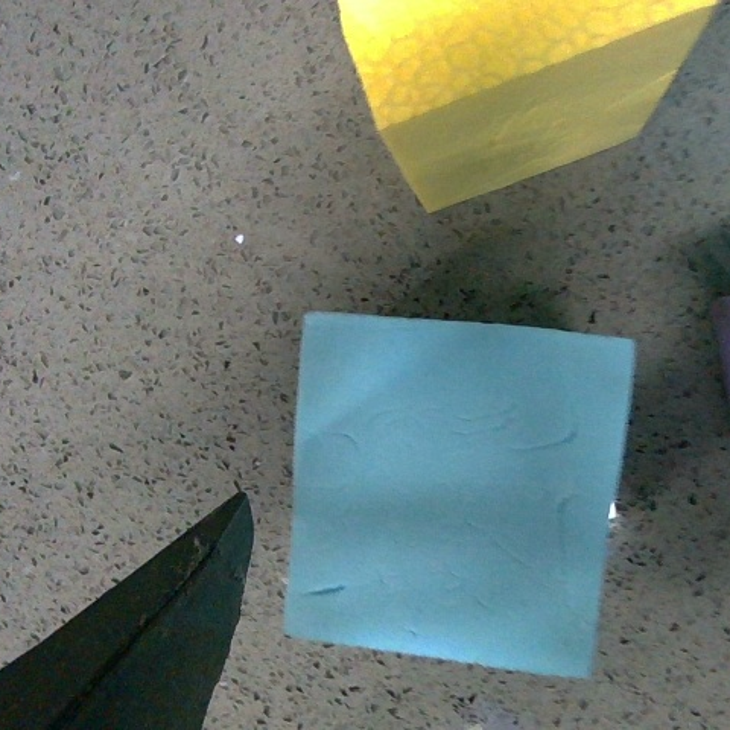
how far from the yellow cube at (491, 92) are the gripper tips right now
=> 6.6 cm.
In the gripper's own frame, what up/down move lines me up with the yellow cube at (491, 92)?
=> 6.1 cm up.
